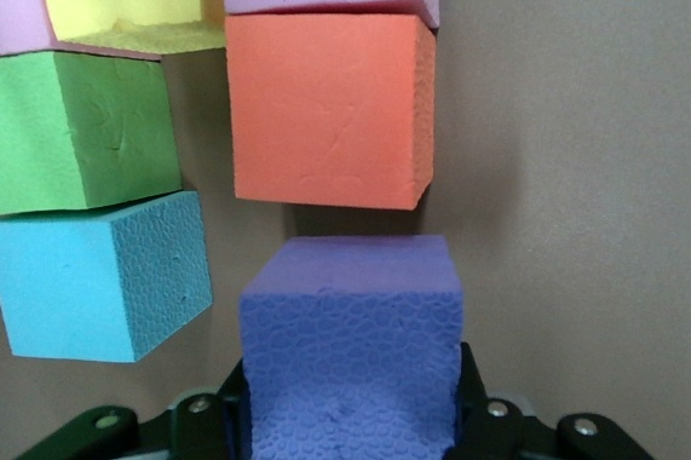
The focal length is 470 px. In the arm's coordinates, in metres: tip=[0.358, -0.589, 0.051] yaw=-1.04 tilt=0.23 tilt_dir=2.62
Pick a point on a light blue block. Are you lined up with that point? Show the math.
Light blue block: pixel (101, 283)
Going straight down, the gripper lands at: (361, 378)
Offset right in the image ≈ -0.102 m
Offset up in the image ≈ 0.029 m
Image right, in the arm's axes = (cos(yaw), sin(yaw)) = (cos(-1.04), sin(-1.04)) = (0.506, -0.862)
Image up, in the arm's axes = (-sin(yaw), cos(yaw)) = (0.862, 0.506)
Move = offset right × image right + offset up × image up = -0.102 × (0.506, -0.862) + 0.029 × (0.862, 0.506) = (-0.027, 0.103) m
New position = tip + move = (0.358, -0.589) + (-0.027, 0.103) = (0.331, -0.486) m
Distance to move = √((-0.027)² + 0.103²) = 0.106 m
Lined up (within 0.02 m)? 0.106 ≥ 0.02, so no
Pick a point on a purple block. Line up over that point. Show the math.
Purple block: pixel (351, 320)
Going straight down, the gripper lands at: (361, 378)
Offset right in the image ≈ 0.007 m (measured parallel to the ground, though from here the point appears left of the landing spot)
Offset up in the image ≈ 0.040 m
Image right, in the arm's axes = (cos(yaw), sin(yaw)) = (cos(-1.04), sin(-1.04)) = (0.506, -0.862)
Image up, in the arm's axes = (-sin(yaw), cos(yaw)) = (0.862, 0.506)
Move = offset right × image right + offset up × image up = 0.007 × (0.506, -0.862) + 0.040 × (0.862, 0.506) = (0.038, 0.014) m
New position = tip + move = (0.358, -0.589) + (0.038, 0.014) = (0.396, -0.575) m
Distance to move = √(0.038² + 0.014²) = 0.040 m
Lined up to begin with (within 0.02 m)? 0.040 ≥ 0.02, so no
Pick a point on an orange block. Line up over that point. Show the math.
Orange block: pixel (332, 90)
Going straight down, the gripper lands at: (361, 378)
Offset right in the image ≈ -0.007 m
Offset up in the image ≈ 0.099 m
Image right, in the arm's axes = (cos(yaw), sin(yaw)) = (cos(-1.04), sin(-1.04)) = (0.506, -0.862)
Image up, in the arm's axes = (-sin(yaw), cos(yaw)) = (0.862, 0.506)
Move = offset right × image right + offset up × image up = -0.007 × (0.506, -0.862) + 0.099 × (0.862, 0.506) = (0.082, 0.056) m
New position = tip + move = (0.358, -0.589) + (0.082, 0.056) = (0.440, -0.533) m
Distance to move = √(0.082² + 0.056²) = 0.099 m
Lined up to begin with (within 0.02 m)? 0.099 ≥ 0.02, so no
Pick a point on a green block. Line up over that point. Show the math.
Green block: pixel (87, 142)
Going straight down, the gripper lands at: (361, 378)
Offset right in the image ≈ -0.106 m
Offset up in the image ≈ 0.082 m
Image right, in the arm's axes = (cos(yaw), sin(yaw)) = (cos(-1.04), sin(-1.04)) = (0.506, -0.862)
Image up, in the arm's axes = (-sin(yaw), cos(yaw)) = (0.862, 0.506)
Move = offset right × image right + offset up × image up = -0.106 × (0.506, -0.862) + 0.082 × (0.862, 0.506) = (0.017, 0.133) m
New position = tip + move = (0.358, -0.589) + (0.017, 0.133) = (0.375, -0.456) m
Distance to move = √(0.017² + 0.133²) = 0.134 m
Lined up to begin with (within 0.02 m)? 0.134 ≥ 0.02, so no
